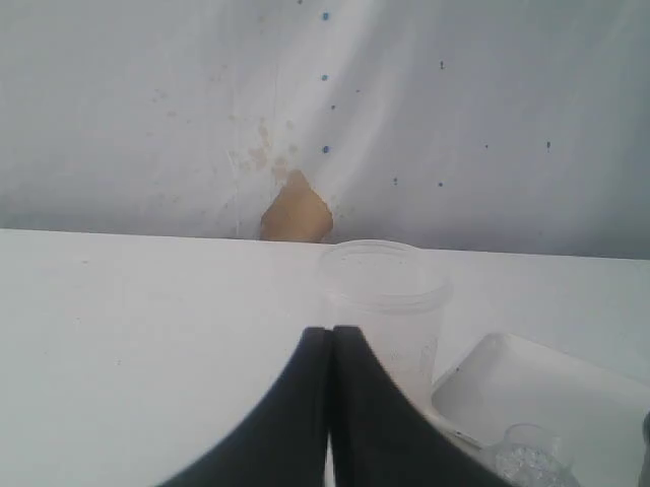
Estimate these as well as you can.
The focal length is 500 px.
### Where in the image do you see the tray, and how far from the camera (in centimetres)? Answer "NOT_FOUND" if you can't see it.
x=538, y=390, 46 cm

